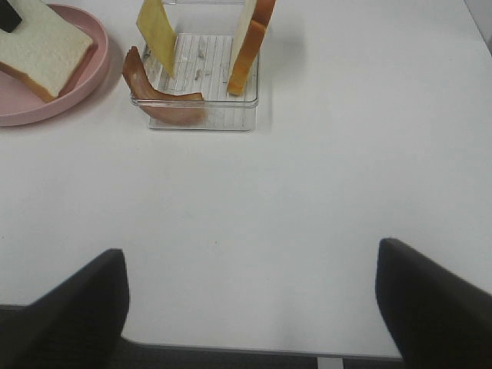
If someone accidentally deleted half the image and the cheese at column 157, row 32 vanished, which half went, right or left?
left
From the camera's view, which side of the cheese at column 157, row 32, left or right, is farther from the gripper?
left
